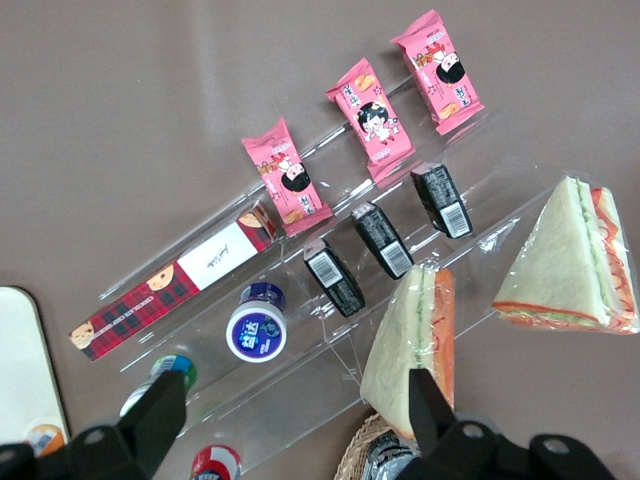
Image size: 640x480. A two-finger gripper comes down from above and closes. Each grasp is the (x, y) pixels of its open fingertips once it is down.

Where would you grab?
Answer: [[416, 210], [458, 188]]

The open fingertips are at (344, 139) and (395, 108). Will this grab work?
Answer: Yes

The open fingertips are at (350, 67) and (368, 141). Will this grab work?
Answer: No

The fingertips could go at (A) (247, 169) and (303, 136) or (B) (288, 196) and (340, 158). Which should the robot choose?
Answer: A

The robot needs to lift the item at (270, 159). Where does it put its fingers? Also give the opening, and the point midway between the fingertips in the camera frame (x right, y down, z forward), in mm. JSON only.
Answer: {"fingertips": [[254, 171], [306, 156]], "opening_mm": 64, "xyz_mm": [-52, -90, 454]}

